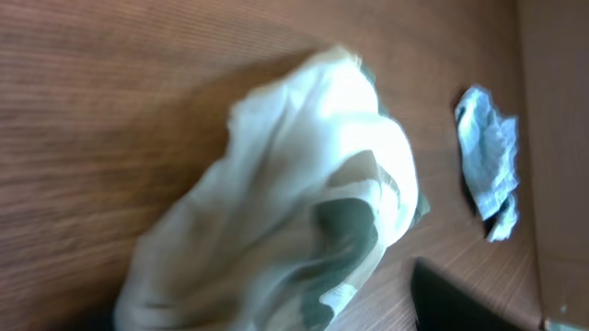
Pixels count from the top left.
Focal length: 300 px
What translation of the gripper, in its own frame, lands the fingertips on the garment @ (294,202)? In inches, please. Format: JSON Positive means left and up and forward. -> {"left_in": 0.0, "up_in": 0.2, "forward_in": 1.3}
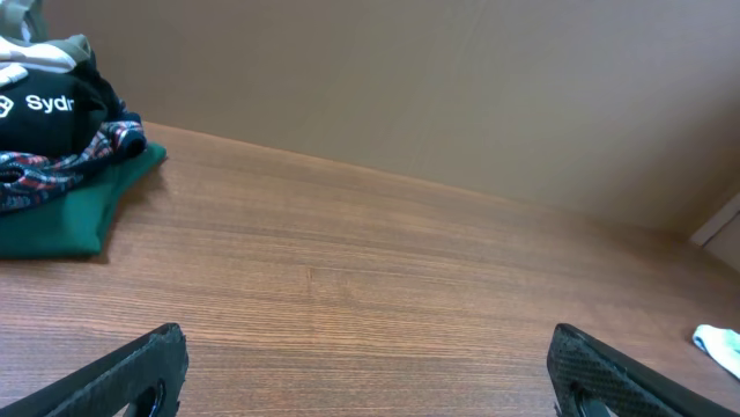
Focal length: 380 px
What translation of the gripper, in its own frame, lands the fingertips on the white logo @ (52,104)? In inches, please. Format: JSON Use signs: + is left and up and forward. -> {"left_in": 9.9, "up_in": 0.7, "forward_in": 9.0}
